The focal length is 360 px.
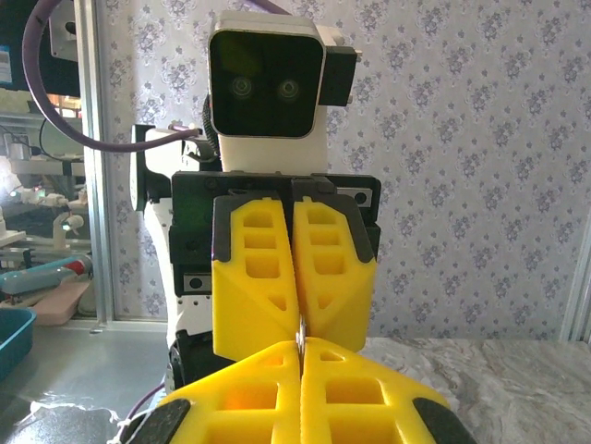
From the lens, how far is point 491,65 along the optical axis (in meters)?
0.692

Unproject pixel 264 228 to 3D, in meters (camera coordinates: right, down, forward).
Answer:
(-0.011, 0.002, 0.127)

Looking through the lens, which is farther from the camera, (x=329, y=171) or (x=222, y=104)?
(x=329, y=171)

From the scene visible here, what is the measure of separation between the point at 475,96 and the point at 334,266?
72.1cm

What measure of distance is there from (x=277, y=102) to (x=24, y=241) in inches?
52.18

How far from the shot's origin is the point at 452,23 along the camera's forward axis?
2.205ft

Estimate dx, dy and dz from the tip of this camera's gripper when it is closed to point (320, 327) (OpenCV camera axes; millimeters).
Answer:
(6, -6, 6)

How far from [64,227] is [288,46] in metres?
1.207

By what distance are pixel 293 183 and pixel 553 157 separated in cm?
79.4

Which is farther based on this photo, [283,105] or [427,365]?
[427,365]

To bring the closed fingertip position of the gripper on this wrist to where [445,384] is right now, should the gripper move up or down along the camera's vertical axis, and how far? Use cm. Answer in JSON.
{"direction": "down", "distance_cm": 23.4}

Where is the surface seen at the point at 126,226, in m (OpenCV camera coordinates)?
(-0.341, 0.007, 0.721)

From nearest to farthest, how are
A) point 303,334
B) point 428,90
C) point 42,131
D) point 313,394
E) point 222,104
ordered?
1. point 313,394
2. point 303,334
3. point 222,104
4. point 428,90
5. point 42,131

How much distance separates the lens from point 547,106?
71.4 centimetres

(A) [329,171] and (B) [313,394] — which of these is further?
(A) [329,171]

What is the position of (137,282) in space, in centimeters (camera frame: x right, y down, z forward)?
(-33.1, 12.5, 74.5)

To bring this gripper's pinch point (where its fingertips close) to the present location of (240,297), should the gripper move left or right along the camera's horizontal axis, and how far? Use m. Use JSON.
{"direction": "left", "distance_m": 0.017}

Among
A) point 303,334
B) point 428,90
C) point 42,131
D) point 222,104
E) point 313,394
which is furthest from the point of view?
point 42,131

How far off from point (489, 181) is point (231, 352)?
0.765m

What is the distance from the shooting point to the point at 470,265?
2.546 ft

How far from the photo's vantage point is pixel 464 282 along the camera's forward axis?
783 mm

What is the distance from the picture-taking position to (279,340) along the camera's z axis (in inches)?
3.90

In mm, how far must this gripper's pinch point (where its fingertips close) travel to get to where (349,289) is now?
27

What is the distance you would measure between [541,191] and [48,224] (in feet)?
4.476

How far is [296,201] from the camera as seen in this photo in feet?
0.477

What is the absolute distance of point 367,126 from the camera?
0.703 m

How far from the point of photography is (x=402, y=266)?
0.767m
